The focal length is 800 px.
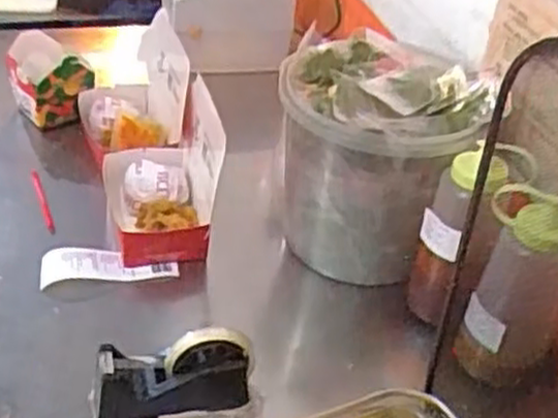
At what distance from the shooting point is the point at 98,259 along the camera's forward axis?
980mm

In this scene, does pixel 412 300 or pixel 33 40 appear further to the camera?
pixel 33 40

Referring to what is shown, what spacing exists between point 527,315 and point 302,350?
325mm

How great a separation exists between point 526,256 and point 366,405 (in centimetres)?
22.1

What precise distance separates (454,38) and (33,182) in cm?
60.4

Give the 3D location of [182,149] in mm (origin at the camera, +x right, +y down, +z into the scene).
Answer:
(-133, -82, 1087)

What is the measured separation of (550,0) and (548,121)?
0.13 metres

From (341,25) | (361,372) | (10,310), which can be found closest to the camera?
(10,310)

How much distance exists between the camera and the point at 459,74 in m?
0.96

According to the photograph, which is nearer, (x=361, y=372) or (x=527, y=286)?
(x=527, y=286)

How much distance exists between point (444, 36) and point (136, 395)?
0.63m

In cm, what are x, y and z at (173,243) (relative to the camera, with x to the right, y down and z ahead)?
(-13.3, 4.3, 99.5)

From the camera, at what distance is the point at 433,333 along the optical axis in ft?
3.08

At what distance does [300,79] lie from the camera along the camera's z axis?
0.99 meters

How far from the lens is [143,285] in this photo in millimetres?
988

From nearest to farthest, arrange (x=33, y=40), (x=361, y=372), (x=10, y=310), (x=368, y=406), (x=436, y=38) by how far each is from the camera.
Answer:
(x=368, y=406) < (x=10, y=310) < (x=361, y=372) < (x=436, y=38) < (x=33, y=40)

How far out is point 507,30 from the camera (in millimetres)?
966

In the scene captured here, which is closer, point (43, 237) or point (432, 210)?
point (432, 210)

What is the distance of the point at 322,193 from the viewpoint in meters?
0.94

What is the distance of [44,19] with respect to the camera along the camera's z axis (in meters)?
1.60

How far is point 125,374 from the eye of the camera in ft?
2.56

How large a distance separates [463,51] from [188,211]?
41.2 centimetres

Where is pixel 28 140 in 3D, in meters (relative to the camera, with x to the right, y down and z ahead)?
(-0.381, -0.104, 1.190)
